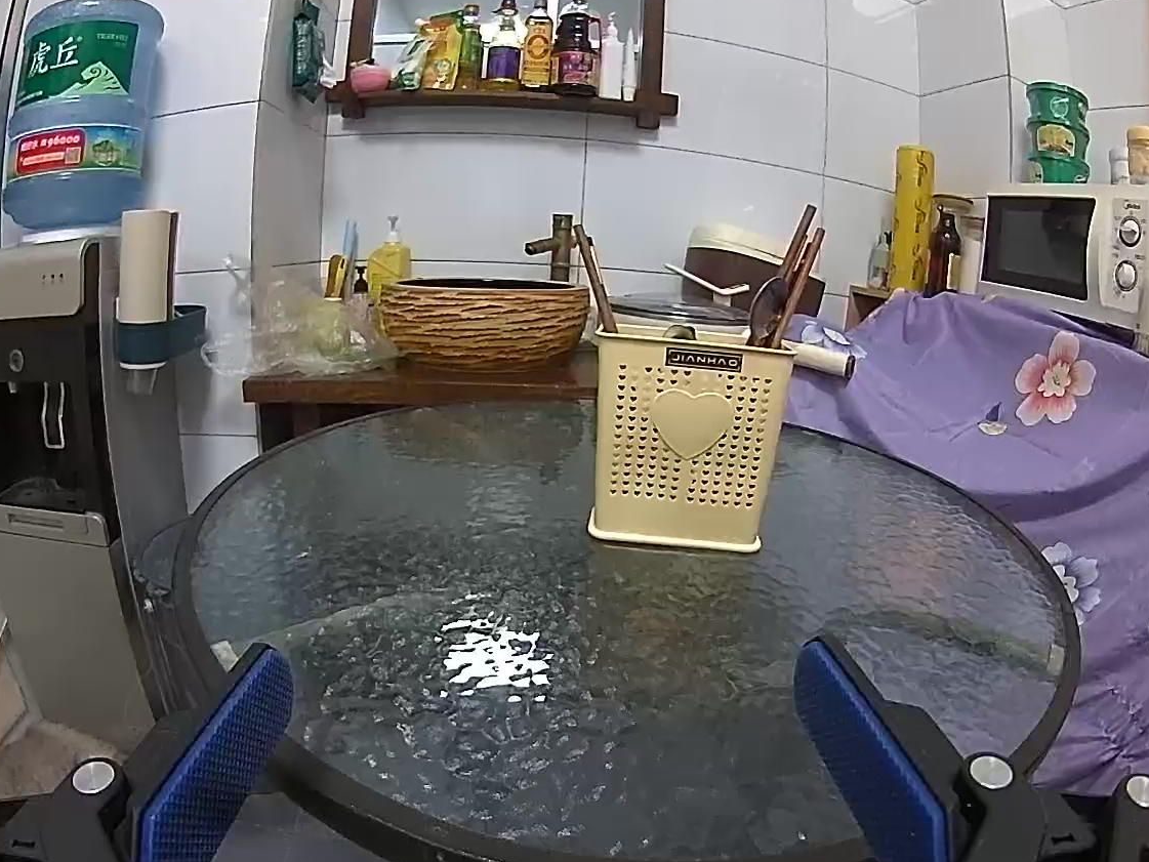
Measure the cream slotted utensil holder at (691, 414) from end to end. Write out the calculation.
True size ≈ 13.2 cm
Endpoints: (596, 433), (776, 446)
Apparent size = sqrt((776 - 596)^2 + (446 - 433)^2) = 180 px
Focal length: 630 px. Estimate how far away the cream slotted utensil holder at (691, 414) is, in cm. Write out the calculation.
Depth = focal length * true size / apparent size = 630 * 13.2 / 180 = 46.2 cm
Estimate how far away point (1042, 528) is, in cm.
65.8
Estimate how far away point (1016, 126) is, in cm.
93.3
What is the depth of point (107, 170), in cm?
72.0
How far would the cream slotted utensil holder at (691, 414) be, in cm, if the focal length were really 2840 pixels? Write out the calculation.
Depth = focal length * true size / apparent size = 2840 * 13.2 / 180 = 208.3 cm
